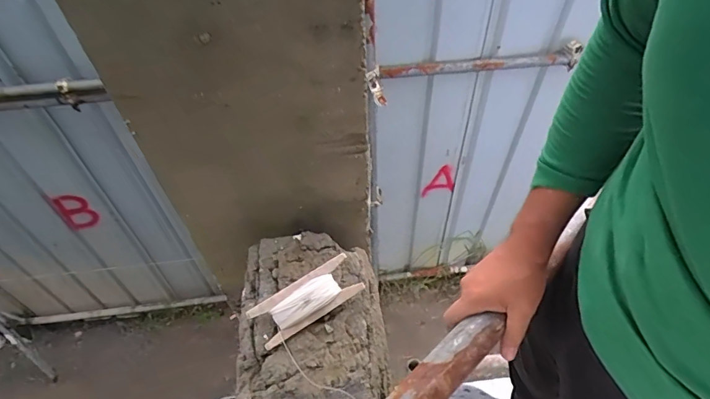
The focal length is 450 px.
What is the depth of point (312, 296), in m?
0.569
